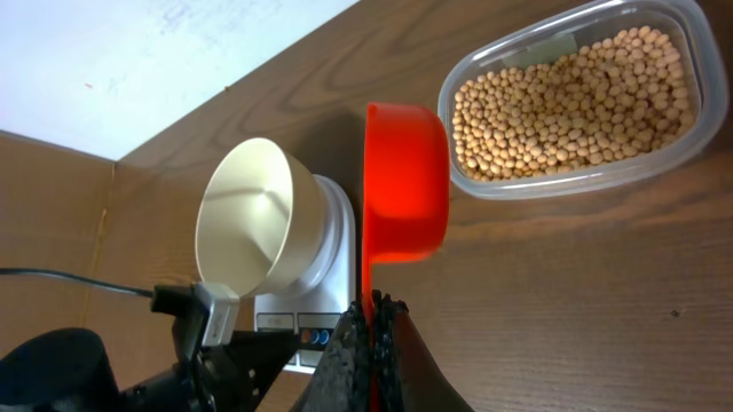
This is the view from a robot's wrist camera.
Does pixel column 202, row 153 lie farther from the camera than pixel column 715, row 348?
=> yes
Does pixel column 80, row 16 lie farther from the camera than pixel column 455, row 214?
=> yes
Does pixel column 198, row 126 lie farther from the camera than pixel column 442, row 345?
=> yes
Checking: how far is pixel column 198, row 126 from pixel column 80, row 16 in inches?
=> 9.6 inches
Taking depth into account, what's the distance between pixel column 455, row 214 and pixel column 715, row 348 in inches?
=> 7.5 inches
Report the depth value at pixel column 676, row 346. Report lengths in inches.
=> 9.0 inches
